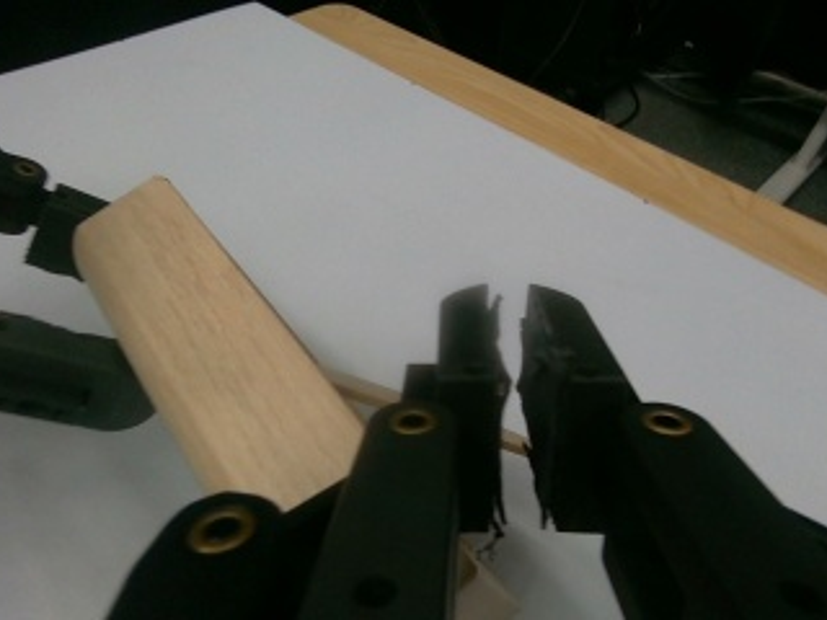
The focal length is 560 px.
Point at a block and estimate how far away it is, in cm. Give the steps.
Pixel: (215, 350)
Edges: (151, 399), (268, 305)
Size in the image = sqrt((268 - 151)^2 + (399 - 305)^2) = 150 px
Physical size: about 2.9 cm
Distance from the camera = focal length * physical size / size in the image = 560 * 2.9 / 150 = 10.8 cm
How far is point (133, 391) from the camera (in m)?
0.129
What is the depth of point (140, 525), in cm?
20.0
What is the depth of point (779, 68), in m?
1.770
